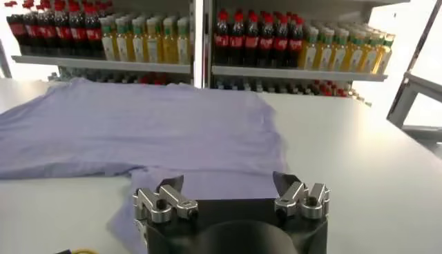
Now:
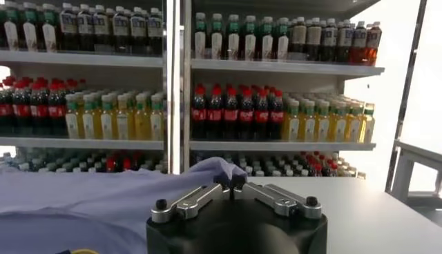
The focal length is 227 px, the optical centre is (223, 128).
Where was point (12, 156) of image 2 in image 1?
[58, 75]
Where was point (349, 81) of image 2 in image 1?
[376, 9]
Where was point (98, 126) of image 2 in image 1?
[131, 49]
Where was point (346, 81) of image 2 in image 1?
[373, 9]
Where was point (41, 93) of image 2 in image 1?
[77, 16]
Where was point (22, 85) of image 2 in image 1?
[60, 7]
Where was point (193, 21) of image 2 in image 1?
out of view
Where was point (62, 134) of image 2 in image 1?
[100, 57]
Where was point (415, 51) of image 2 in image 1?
out of view
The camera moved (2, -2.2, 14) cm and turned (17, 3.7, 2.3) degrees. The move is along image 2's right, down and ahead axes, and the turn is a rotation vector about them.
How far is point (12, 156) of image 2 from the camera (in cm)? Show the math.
In image 1: (58, 75)
Lens distortion: small
With the camera's turn undone = (58, 75) rotated by (-17, -3.7, -2.3) degrees = (38, 150)
Disparity in x = 38 − 12 = 26 px
Pixels from centre = 38 − 223 = -185 px
Depth = (focal length × move right − pixels from centre × move ahead) / disparity = (227 × 2 − (-185) × 14) / 26 = (454 − (-2590)) / 26 = 3044 / 26 = 117.1 cm
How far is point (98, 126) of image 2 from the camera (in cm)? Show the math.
In image 1: (131, 49)
Lens distortion: small
With the camera's turn undone = (131, 49) rotated by (-17, -3.7, -2.3) degrees = (117, 122)
Disparity in x = 117 − 98 = 19 px
Pixels from centre = 117 − 223 = -106 px
Depth = (focal length × move right − pixels from centre × move ahead) / disparity = (227 × 2 − (-106) × 14) / 19 = (454 − (-1484)) / 19 = 1938 / 19 = 102.0 cm
